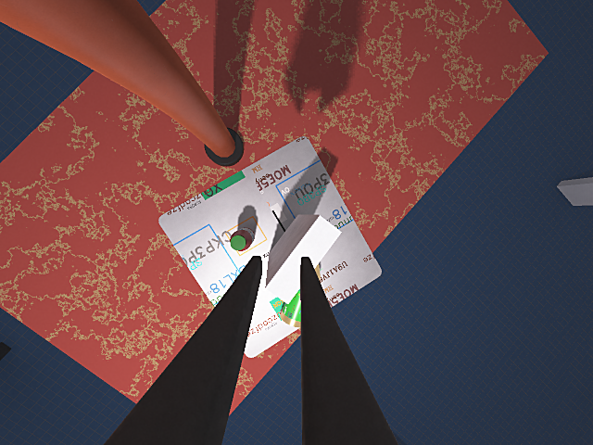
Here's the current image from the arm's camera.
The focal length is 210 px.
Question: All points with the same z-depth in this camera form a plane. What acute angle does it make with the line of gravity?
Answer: 83°

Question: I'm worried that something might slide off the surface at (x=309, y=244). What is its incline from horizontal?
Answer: 0°

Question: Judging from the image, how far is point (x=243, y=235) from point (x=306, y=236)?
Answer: 7.4 in

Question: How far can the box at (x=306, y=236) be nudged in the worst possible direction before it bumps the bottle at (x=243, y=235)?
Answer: 2.0 in

